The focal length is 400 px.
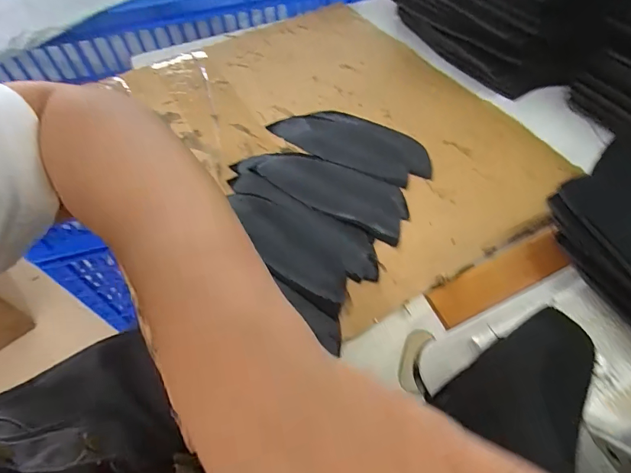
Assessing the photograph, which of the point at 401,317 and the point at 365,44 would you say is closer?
the point at 401,317

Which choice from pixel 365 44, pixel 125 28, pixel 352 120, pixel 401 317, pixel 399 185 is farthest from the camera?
pixel 125 28

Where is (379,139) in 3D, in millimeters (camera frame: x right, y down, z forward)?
(59, -87, 356)

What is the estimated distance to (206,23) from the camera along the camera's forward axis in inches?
21.40

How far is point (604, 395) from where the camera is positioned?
8.15 inches

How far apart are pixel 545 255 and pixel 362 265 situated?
0.127 metres

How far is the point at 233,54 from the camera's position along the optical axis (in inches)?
17.46

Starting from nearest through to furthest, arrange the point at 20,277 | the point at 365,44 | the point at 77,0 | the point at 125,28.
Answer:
the point at 365,44 → the point at 125,28 → the point at 77,0 → the point at 20,277

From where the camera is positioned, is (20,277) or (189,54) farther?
(20,277)

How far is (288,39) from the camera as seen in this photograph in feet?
1.505

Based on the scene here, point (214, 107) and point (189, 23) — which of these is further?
point (189, 23)

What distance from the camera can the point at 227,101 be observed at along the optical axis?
1.334 feet

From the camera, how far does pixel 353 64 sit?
1.378 ft

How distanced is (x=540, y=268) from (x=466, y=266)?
48 millimetres

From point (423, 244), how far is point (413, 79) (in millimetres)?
186

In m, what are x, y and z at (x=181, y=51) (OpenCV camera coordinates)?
(-0.153, -0.213, 0.472)

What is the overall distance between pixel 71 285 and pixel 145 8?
60.9 centimetres

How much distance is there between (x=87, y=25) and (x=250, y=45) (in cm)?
22.3

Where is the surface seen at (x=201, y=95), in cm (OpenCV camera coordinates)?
(-11.4, -14.3, 41.3)

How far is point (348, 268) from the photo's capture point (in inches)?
11.03

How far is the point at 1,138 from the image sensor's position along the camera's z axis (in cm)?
19.9

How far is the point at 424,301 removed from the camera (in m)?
0.269

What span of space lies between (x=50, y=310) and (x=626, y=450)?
4.858 ft
